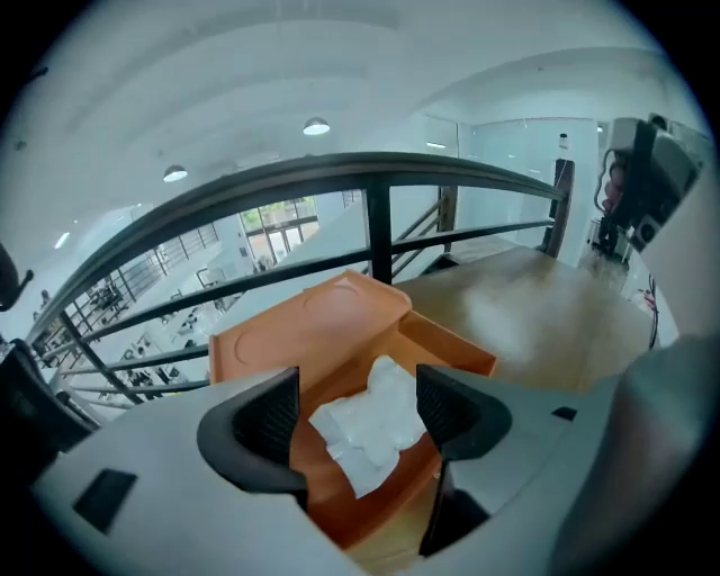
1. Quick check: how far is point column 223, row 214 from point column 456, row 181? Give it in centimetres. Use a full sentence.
As the crow flies, point column 223, row 214 to point column 456, row 181 is 57.6 cm.
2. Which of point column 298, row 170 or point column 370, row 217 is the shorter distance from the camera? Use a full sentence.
Between point column 298, row 170 and point column 370, row 217, the one more in the foreground is point column 298, row 170.
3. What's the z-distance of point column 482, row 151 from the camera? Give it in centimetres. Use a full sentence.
Point column 482, row 151 is at a depth of 299.6 cm.
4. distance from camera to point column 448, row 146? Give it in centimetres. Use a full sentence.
The estimated depth of point column 448, row 146 from the camera is 315.6 cm.
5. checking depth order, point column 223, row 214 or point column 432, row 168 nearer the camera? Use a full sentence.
For point column 223, row 214 versus point column 432, row 168, closer to the camera is point column 223, row 214.
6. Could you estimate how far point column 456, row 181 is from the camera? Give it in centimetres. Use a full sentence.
The camera depth at point column 456, row 181 is 39.3 cm.
